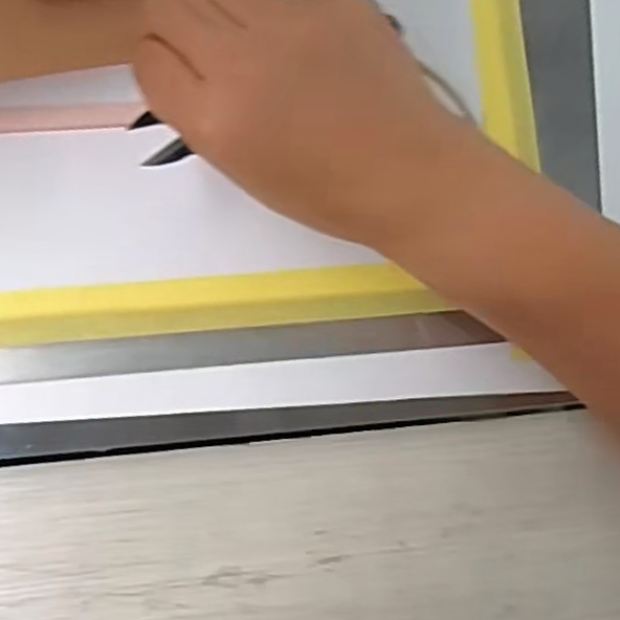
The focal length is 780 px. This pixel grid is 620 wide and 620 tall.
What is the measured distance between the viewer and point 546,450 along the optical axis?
1.212 ft

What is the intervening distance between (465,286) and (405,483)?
0.320 ft

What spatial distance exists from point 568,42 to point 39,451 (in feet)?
1.017

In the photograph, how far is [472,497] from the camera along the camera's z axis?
1.174ft

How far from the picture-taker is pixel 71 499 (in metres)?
0.327

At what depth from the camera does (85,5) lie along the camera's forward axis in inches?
13.99

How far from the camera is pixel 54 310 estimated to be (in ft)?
1.050

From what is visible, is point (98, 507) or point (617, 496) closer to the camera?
point (98, 507)

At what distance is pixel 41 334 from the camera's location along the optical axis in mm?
319

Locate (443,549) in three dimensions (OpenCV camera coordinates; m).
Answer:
(0.059, 0.109, 0.351)

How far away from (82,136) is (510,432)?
9.25 inches

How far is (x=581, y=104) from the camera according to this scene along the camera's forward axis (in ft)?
1.304

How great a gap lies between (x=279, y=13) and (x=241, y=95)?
30mm

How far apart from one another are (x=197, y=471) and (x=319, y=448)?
0.187ft

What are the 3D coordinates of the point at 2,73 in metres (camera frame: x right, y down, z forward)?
(-0.137, -0.103, 0.348)

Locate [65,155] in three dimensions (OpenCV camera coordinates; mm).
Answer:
(-109, -67, 346)

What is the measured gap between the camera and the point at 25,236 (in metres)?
0.335

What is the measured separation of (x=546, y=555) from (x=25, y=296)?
0.258m

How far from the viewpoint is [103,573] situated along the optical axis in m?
0.322
